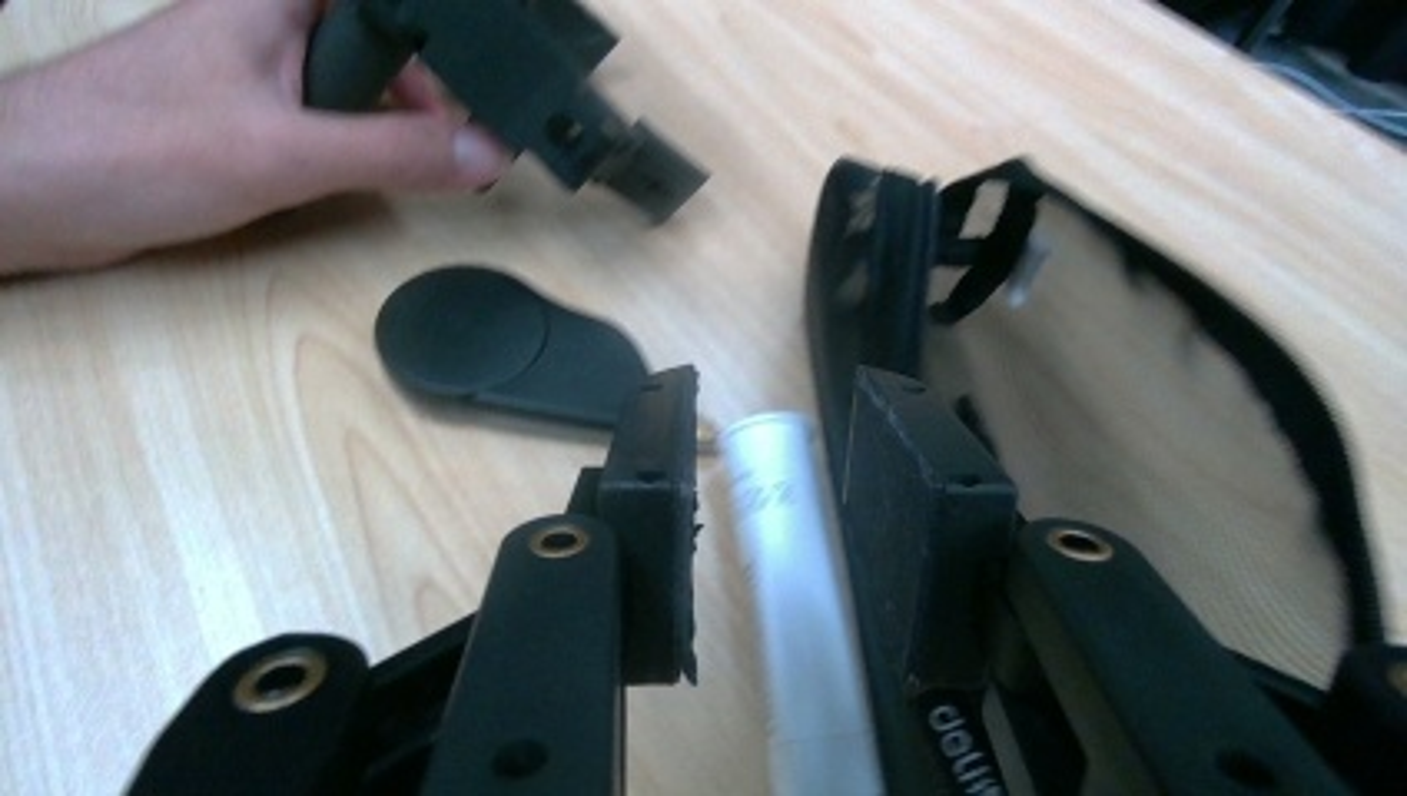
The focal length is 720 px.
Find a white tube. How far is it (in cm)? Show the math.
Position in the image: (798, 565)
Endpoints: (758, 612), (847, 599)
Size in pixels = sqrt((847 - 758)**2 + (612 - 599)**2) = 90 px
Actual size ~ 2.0 cm
Depth = focal length * actual size / size in pixels = 720 * 2.0 / 90 = 16.0 cm
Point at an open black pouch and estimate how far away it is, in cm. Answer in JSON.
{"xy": [1146, 383], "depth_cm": 24.3}
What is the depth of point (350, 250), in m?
0.236
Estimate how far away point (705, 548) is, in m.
0.191
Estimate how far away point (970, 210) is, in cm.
21.9
